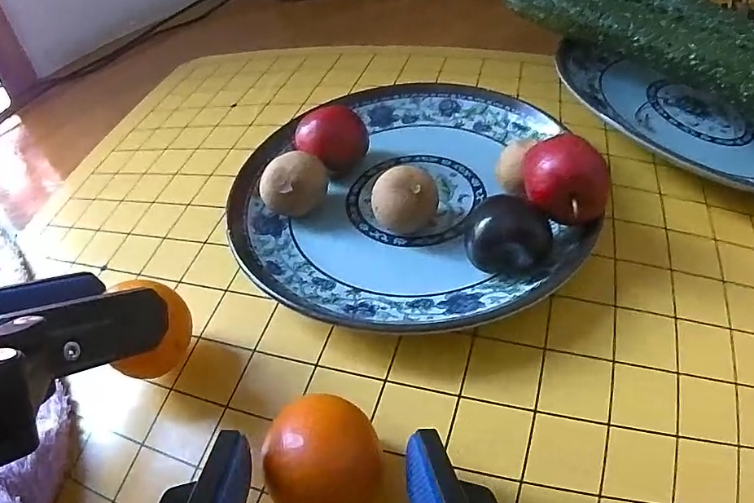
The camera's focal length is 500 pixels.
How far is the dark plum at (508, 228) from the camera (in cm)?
15.8
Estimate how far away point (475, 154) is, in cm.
20.6
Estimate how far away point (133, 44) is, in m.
0.44
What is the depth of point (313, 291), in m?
0.17
